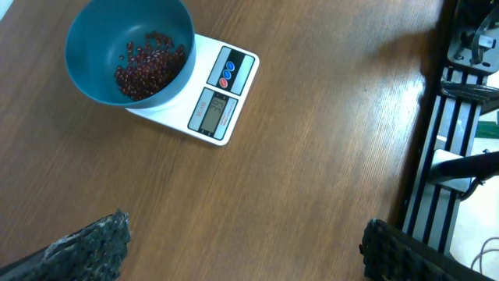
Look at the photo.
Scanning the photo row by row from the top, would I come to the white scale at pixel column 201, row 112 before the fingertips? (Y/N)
Y
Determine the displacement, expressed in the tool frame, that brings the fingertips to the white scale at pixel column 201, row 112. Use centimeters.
left by 7.2 / down by 5.4 / forward by 28.4
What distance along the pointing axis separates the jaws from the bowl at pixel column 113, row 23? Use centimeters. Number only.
32.8
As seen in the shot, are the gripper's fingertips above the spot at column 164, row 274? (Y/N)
Y
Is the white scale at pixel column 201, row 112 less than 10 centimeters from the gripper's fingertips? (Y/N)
N
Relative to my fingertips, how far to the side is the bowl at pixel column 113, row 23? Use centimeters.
left by 19.7
